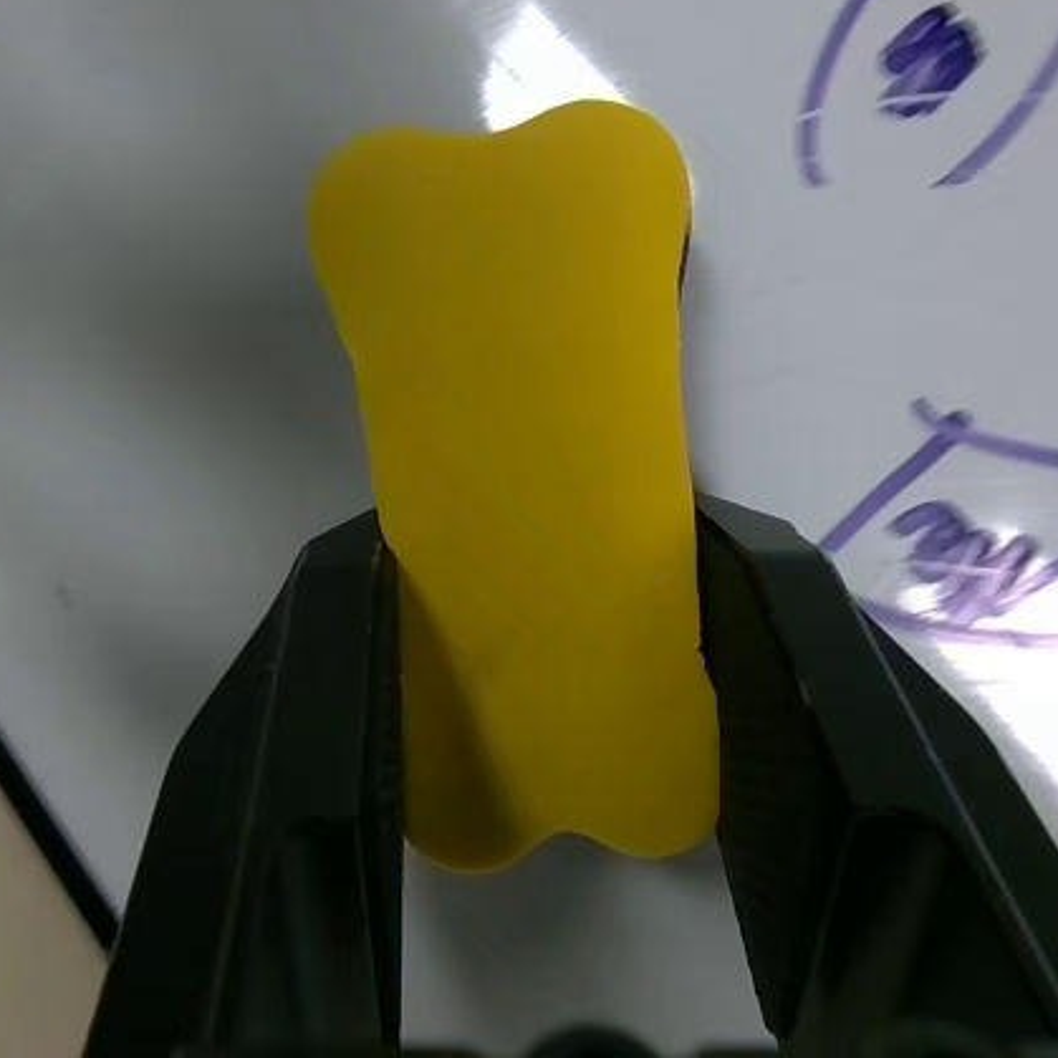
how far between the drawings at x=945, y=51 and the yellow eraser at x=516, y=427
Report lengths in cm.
6.0
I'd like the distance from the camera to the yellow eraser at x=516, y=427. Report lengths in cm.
8.4
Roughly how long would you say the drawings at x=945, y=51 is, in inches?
0.5
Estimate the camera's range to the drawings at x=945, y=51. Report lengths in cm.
9.8
